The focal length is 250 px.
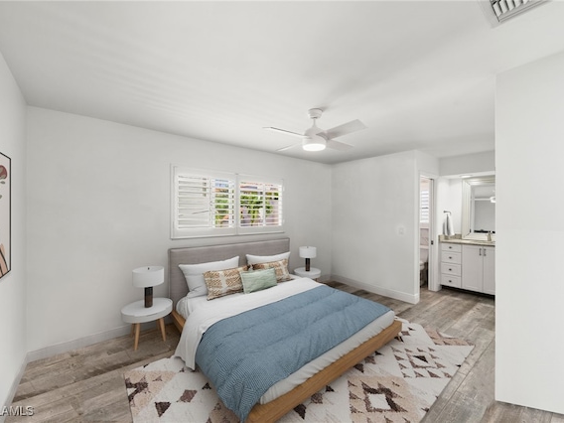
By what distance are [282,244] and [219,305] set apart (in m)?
1.93

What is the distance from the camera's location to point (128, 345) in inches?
115

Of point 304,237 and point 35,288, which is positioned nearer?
point 35,288

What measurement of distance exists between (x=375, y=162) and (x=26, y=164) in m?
4.99

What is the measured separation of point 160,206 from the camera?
11.4ft

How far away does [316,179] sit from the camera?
212 inches

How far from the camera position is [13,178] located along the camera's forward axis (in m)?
2.14

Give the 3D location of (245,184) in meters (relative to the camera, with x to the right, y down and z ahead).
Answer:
(-0.62, -0.47, 4.31)

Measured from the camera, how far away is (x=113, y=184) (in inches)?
122

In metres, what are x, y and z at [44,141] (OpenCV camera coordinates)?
(-2.56, -0.75, 2.71)

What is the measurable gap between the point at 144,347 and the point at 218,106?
2821mm

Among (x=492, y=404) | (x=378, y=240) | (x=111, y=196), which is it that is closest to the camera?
(x=492, y=404)

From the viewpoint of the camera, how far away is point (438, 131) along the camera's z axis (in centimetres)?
336

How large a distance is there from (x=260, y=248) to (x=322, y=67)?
3.02m

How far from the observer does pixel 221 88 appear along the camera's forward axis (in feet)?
7.34

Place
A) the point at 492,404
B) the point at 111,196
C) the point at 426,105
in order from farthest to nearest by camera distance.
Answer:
1. the point at 111,196
2. the point at 426,105
3. the point at 492,404

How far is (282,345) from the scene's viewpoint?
212cm

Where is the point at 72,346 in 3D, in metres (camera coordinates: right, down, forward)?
(-2.36, 1.52, 2.84)

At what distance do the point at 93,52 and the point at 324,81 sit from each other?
1.71m

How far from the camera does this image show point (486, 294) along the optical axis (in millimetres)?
4541

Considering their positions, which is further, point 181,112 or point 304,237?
point 304,237

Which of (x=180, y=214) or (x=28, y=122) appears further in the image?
(x=180, y=214)

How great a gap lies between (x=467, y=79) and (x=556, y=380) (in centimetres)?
238
